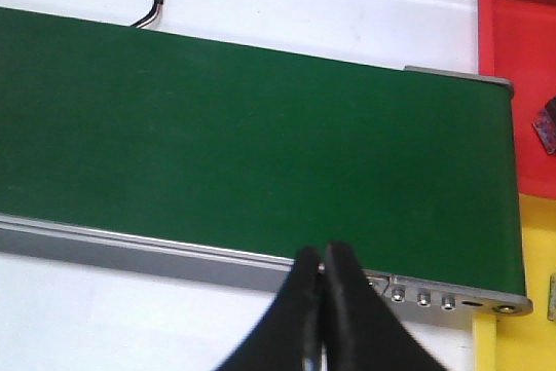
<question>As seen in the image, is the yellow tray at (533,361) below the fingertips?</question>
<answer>yes</answer>
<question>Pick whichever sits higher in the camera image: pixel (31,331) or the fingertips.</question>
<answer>the fingertips</answer>
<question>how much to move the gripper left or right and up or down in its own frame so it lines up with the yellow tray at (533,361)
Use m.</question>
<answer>right 0.132m and down 0.173m</answer>
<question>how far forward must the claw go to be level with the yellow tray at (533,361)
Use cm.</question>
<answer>16.1cm</answer>
